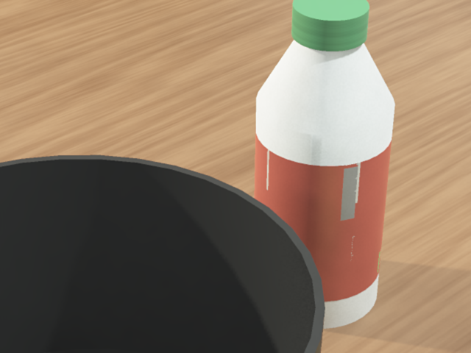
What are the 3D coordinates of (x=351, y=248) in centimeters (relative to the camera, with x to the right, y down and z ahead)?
(4.9, 3.0, 47.5)

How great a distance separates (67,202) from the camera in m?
0.435

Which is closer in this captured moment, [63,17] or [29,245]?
[29,245]

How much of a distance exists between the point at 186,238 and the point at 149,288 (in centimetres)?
3.3

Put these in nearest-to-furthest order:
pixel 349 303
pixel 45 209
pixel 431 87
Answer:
pixel 45 209 < pixel 349 303 < pixel 431 87

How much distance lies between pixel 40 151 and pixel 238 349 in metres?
0.225

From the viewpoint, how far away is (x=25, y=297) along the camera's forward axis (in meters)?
0.453

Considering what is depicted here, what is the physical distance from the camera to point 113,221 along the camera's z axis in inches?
17.29

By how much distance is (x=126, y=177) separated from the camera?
1.404 ft

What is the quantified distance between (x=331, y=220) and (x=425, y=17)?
34.6 cm

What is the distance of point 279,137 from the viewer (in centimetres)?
45.2

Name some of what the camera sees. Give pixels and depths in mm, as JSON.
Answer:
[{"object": "bottle", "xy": [329, 150], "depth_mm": 446}]

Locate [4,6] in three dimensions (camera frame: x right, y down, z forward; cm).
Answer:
(-15.9, -11.8, 78.3)

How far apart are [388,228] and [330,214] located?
0.105 m

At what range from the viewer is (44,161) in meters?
0.425

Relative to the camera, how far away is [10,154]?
0.616 m

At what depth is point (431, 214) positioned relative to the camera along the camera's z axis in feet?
1.872
